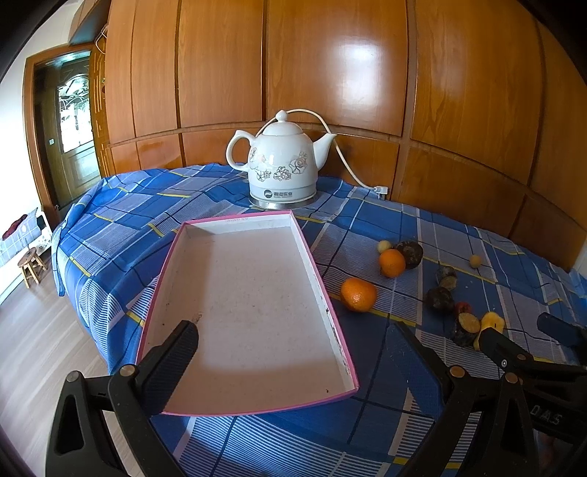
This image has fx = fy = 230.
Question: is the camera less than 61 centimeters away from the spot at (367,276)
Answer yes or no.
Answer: Yes

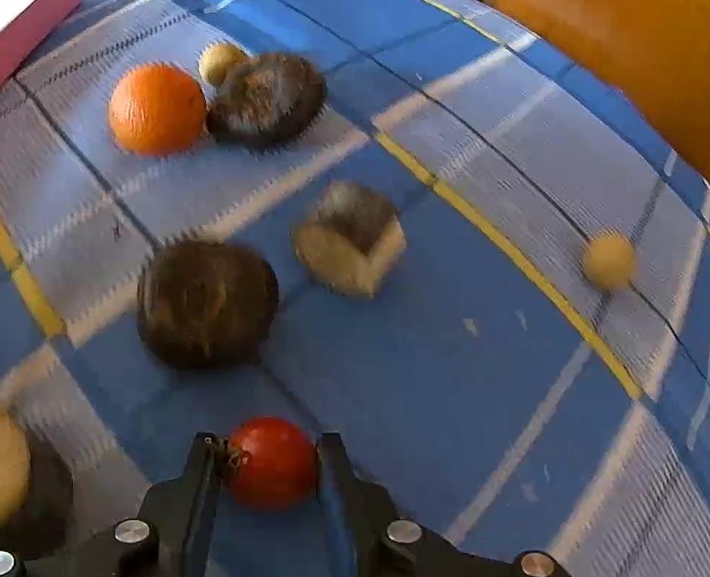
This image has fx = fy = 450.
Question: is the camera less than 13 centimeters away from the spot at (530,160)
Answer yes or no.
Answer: No

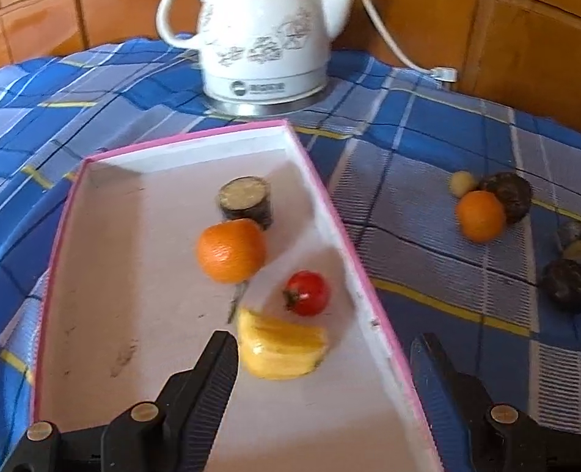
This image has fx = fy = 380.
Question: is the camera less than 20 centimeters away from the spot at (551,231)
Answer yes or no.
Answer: No

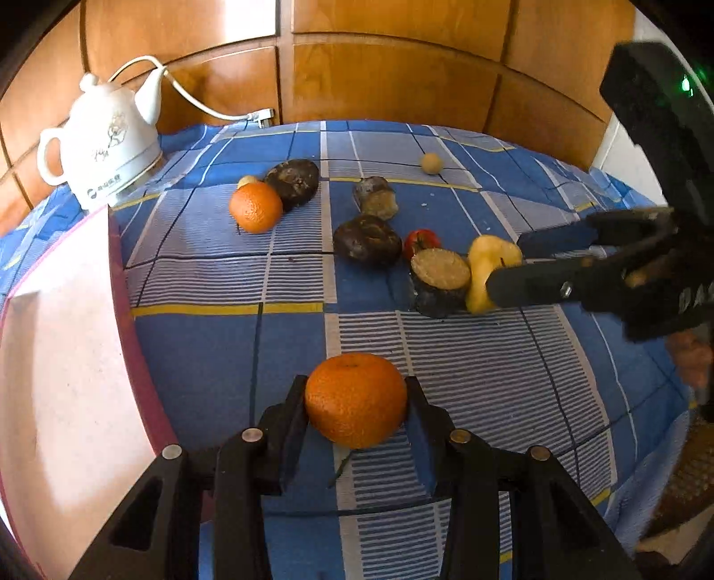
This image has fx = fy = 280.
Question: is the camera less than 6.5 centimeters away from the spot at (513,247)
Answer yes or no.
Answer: No

